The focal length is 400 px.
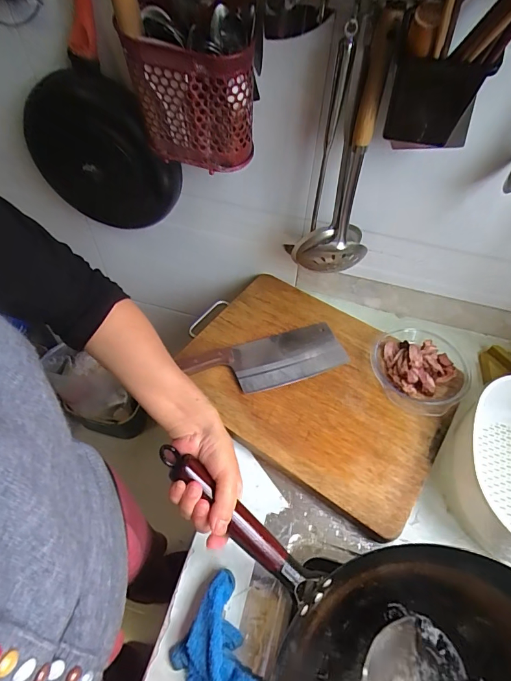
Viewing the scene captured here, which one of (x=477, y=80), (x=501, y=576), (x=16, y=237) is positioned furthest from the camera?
(x=501, y=576)

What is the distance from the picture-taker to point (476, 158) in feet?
1.68

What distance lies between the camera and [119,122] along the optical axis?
0.57 metres

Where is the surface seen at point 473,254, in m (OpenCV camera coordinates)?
(0.337, -0.133, 0.617)

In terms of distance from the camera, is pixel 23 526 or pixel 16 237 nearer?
pixel 23 526

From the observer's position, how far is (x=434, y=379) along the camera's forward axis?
0.63 m

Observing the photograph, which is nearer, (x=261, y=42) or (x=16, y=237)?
(x=16, y=237)

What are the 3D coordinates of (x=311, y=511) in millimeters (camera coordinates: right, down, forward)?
(77, 234, 548)

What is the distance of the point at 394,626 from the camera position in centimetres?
47.5

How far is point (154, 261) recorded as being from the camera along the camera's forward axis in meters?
0.81

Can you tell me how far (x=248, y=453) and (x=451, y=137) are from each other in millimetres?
485

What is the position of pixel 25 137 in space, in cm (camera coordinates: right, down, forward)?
(-36.4, -32.1, 63.4)

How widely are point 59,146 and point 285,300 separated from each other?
439 millimetres

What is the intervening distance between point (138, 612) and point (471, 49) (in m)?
1.29

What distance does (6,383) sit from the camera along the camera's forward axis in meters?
0.26

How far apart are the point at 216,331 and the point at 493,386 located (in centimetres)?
43.0

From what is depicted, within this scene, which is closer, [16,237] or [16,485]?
[16,485]

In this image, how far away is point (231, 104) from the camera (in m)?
0.47

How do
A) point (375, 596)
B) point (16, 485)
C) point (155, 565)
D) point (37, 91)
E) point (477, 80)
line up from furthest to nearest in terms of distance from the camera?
1. point (155, 565)
2. point (37, 91)
3. point (375, 596)
4. point (477, 80)
5. point (16, 485)

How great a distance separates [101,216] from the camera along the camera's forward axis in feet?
2.36

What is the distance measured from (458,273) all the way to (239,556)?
538 mm

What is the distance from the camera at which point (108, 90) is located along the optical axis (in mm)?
558

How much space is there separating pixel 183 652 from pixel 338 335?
0.48 metres
